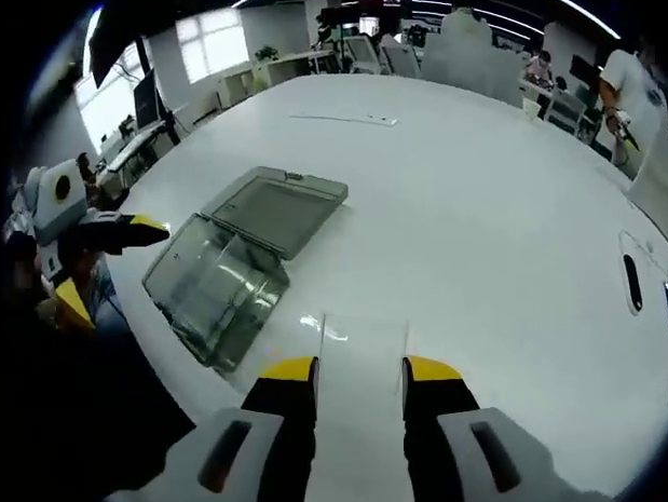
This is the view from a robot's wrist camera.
1. Find the distance between the spot at pixel (334, 170) and the camera. Answer in m.
Roughly 0.339 m.
2. How far off is the spot at pixel (450, 328) from the spot at pixel (430, 110)? Answer in m.
Roughly 0.556 m.
3. distance camera the spot at pixel (532, 292)
Answer in m.
Roughly 0.174 m.
4. distance camera the spot at pixel (273, 105)
Answer in m.
Roughly 0.656 m.
